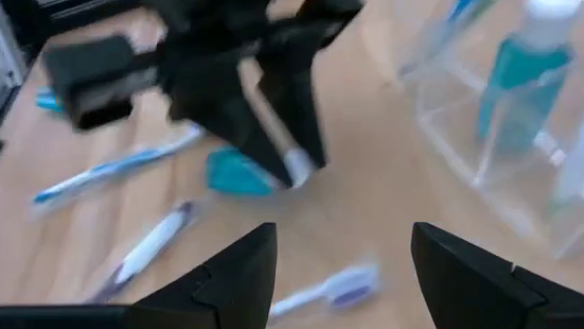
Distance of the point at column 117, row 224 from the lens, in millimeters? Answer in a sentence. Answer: The distance between the lens and the point at column 117, row 224 is 273 millimeters.
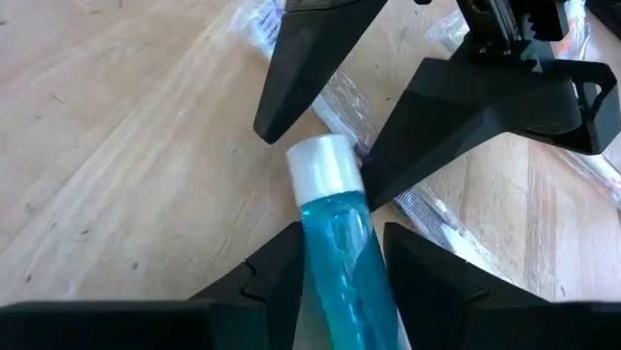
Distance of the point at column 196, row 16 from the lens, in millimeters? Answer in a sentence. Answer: The distance between the lens and the point at column 196, row 16 is 120 millimeters.
